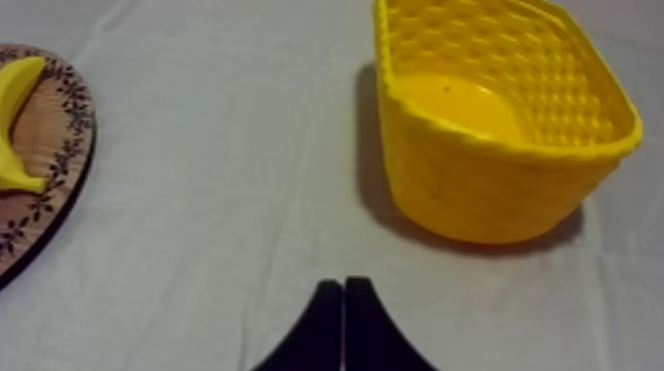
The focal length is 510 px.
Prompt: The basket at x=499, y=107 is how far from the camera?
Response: 43.7 cm

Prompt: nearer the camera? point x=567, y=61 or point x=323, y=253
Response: point x=323, y=253

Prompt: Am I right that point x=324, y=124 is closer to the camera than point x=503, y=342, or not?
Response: no

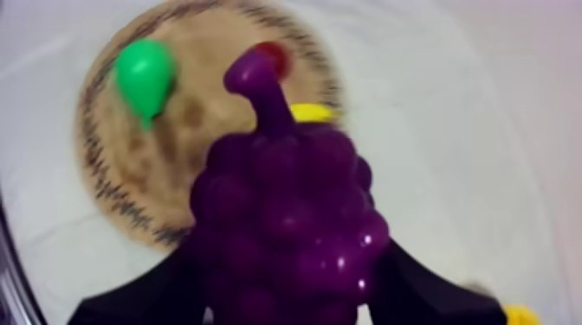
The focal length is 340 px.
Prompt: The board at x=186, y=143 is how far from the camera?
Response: 33.8 cm

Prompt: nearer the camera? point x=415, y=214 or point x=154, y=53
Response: point x=154, y=53

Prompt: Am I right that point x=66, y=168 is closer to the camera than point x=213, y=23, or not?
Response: yes

